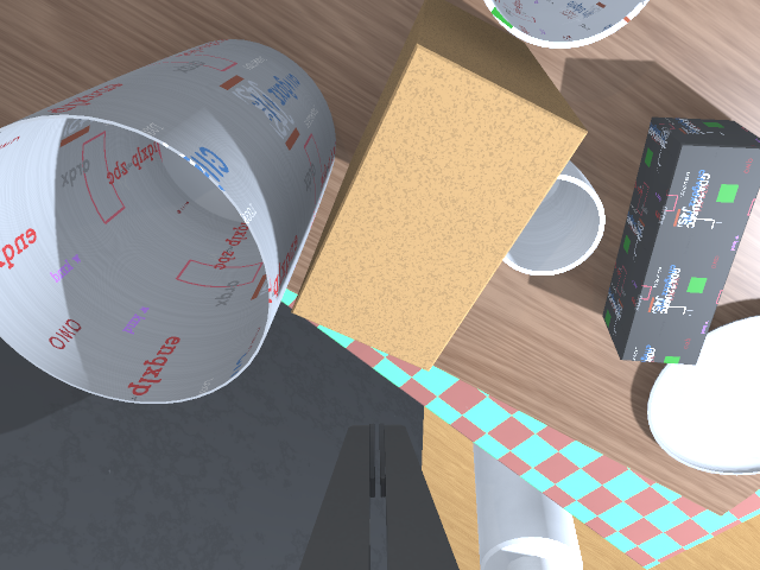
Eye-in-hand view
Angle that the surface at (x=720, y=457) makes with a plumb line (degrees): 71
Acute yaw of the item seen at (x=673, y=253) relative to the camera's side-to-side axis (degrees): 89
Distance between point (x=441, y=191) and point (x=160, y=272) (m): 0.196
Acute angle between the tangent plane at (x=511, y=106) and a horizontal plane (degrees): 0
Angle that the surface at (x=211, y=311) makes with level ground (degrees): 89
